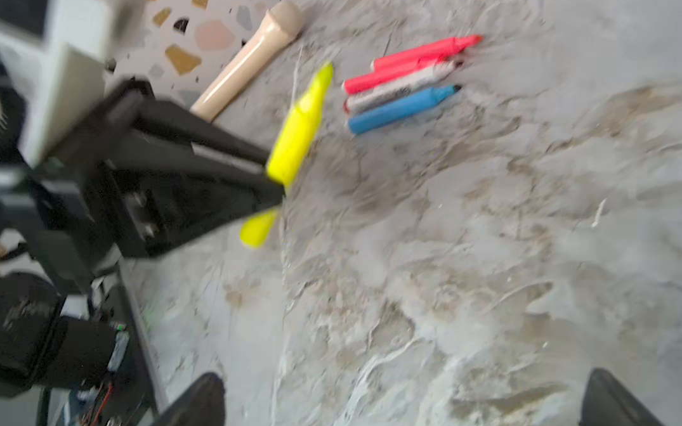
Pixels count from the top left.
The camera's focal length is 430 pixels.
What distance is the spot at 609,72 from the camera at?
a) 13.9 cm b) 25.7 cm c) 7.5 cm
b
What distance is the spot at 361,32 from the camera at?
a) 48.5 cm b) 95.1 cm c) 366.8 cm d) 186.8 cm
a
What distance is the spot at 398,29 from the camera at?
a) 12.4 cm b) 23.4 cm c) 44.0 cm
c
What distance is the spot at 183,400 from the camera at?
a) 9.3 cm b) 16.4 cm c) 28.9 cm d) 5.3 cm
a
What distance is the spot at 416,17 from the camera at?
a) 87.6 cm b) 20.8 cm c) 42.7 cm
c
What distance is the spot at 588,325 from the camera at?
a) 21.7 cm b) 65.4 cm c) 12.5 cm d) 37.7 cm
a
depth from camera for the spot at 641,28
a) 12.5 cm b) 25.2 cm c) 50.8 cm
b
